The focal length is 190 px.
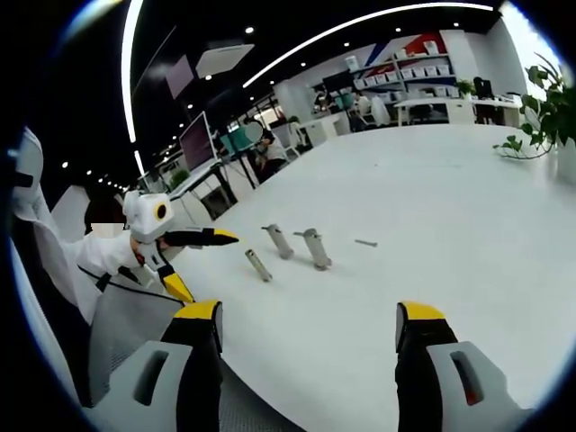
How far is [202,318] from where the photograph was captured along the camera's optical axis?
62 mm

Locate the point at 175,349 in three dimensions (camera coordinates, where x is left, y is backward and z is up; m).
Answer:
(0.041, -0.043, -0.042)

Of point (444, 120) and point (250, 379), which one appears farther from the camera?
point (444, 120)

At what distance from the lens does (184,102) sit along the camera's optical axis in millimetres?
668

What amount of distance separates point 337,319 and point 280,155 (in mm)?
2551

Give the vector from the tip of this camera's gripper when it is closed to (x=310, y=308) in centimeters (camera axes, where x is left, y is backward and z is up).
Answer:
(-0.9, -10.3, -4.9)

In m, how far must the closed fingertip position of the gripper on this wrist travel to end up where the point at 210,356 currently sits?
0.082

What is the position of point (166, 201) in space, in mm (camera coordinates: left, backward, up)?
(207, -244, 31)

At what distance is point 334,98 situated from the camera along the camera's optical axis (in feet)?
11.336

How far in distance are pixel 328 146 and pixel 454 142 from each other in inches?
25.43

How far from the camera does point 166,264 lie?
212mm

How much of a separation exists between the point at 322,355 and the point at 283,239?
0.192m

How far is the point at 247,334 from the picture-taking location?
222 millimetres

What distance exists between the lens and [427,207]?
29.0 cm

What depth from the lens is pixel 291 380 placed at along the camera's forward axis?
5.95 inches

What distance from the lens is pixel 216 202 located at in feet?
8.140

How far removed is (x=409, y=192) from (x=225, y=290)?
41.0 cm

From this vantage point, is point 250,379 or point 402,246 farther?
point 402,246

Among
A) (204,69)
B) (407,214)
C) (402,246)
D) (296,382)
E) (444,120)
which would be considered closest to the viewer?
(296,382)

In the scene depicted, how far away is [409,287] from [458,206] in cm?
19.4

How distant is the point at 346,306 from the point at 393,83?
548.4 centimetres

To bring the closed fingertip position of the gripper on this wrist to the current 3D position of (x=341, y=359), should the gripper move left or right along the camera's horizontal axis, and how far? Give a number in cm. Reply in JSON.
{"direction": "right", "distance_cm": 3.8}

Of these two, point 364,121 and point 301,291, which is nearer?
point 301,291

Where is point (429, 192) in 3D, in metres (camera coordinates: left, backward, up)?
(-0.263, -0.322, 0.059)

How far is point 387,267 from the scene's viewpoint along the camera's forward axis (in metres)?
0.232

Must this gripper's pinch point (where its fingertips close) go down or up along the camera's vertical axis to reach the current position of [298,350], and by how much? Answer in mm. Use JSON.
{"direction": "down", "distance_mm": 84}

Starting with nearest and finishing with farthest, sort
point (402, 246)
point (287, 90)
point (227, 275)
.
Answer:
point (402, 246), point (227, 275), point (287, 90)
